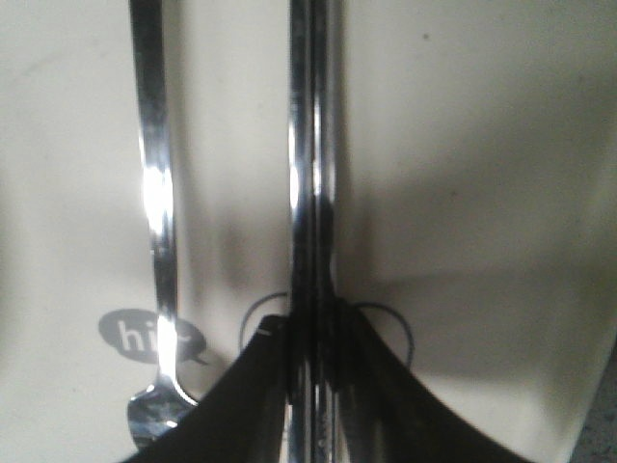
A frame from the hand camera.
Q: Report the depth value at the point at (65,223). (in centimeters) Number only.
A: 13
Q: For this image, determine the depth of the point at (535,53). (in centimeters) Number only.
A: 10
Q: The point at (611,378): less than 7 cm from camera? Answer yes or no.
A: no
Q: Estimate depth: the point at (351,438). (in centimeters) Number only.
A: 10
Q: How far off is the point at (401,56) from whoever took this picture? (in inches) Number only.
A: 4
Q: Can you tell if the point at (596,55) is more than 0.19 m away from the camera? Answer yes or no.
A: no
